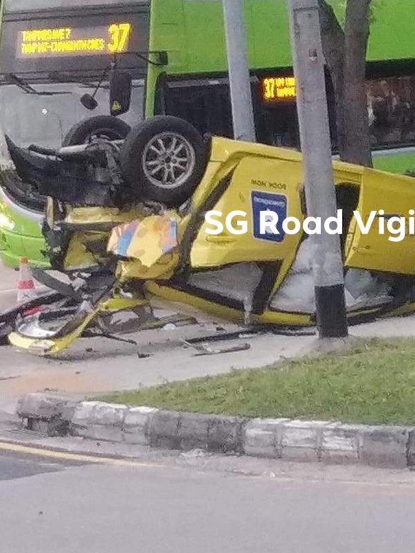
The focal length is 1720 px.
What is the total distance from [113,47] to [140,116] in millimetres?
782

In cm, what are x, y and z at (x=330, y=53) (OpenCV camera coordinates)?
(134, -243, 1872)

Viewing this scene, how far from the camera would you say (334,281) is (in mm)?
11886

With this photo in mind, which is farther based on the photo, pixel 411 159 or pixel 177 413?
pixel 411 159

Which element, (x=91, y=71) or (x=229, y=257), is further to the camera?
(x=91, y=71)

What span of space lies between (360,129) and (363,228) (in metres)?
4.96

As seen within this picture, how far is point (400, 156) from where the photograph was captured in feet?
67.1

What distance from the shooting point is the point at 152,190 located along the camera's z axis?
1302cm

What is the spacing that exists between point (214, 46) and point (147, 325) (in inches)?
220

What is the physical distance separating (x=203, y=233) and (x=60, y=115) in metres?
6.29

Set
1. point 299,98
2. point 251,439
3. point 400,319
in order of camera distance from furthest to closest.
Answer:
1. point 400,319
2. point 299,98
3. point 251,439

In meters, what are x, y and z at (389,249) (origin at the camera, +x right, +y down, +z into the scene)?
(1.46, -0.21, 13.71)

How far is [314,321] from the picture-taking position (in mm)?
13612

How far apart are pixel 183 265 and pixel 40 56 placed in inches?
259

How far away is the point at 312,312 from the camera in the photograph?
1355 cm

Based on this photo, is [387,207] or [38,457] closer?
[38,457]

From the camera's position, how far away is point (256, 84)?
752 inches

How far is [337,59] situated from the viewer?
18.7m

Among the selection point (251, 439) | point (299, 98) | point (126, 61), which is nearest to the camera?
point (251, 439)

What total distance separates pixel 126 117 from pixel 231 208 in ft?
17.7

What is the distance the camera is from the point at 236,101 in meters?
17.4

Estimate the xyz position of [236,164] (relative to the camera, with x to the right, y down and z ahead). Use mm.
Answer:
(216, -850, 13060)

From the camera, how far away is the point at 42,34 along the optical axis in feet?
61.0
